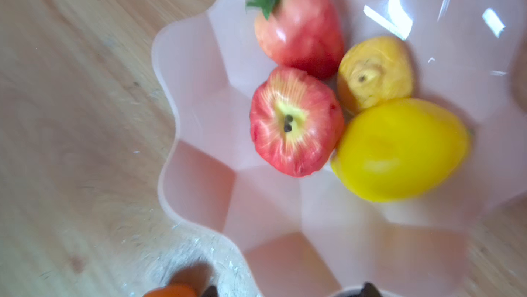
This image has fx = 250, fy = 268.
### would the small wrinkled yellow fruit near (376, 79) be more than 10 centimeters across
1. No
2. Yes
1

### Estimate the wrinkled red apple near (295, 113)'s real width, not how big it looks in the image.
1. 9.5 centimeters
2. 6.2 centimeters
2

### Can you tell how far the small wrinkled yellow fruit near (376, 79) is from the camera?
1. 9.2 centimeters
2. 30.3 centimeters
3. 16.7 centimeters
3

